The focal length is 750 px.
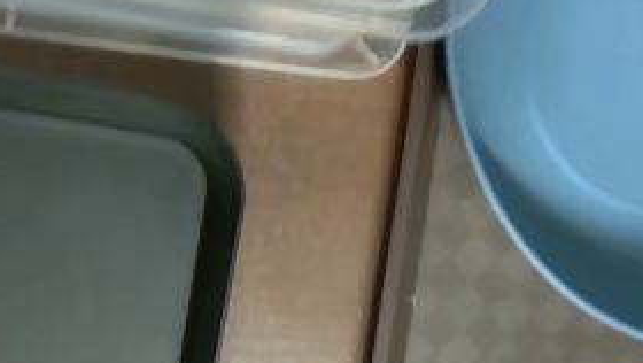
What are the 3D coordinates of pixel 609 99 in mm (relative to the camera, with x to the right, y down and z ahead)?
(107, -31, 268)

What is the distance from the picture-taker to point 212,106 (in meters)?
0.25

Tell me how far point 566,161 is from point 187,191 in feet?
0.44

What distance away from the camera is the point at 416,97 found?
0.26m

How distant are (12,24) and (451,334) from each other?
0.17 m

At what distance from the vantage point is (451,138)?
0.855 ft

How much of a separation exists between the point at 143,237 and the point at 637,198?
17.7 cm

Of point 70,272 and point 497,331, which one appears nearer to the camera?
point 70,272

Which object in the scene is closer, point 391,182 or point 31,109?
point 31,109

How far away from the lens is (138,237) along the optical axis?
247mm

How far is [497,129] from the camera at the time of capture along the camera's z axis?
25.4 cm

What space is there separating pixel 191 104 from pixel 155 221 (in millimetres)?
39

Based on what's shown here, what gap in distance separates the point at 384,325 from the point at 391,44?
96 mm

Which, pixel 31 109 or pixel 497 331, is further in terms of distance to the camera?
pixel 497 331

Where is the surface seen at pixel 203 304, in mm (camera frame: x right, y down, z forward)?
(-37, 40, 248)

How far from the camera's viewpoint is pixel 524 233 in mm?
226

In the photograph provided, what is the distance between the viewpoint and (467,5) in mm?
154

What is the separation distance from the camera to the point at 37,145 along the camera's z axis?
241mm

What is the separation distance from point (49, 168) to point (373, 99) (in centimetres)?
10.4

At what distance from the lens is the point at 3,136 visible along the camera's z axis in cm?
24.0

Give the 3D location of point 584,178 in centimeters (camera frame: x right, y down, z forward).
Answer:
(9.8, -0.1, 26.7)
